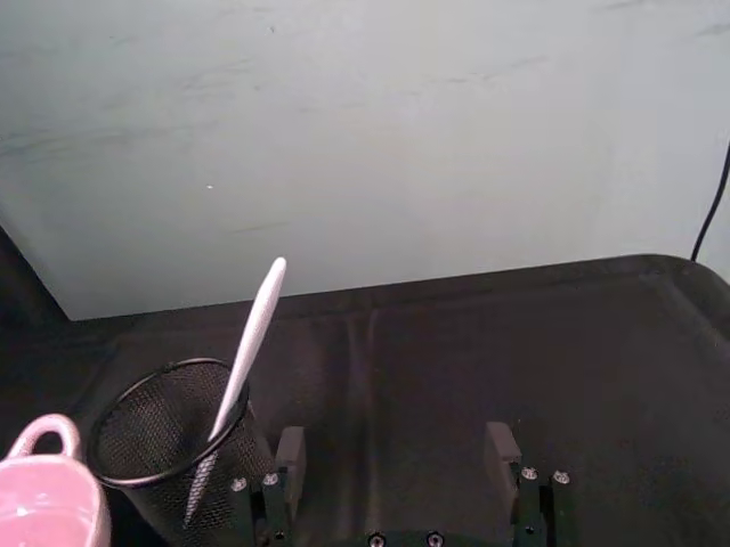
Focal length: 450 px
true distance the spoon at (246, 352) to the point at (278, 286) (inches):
1.5
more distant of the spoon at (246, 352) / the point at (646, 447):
point at (646, 447)
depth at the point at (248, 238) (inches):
32.3
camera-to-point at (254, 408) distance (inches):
15.2
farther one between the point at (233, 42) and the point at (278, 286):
point at (233, 42)
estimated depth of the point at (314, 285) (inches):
34.4
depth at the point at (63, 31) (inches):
25.3
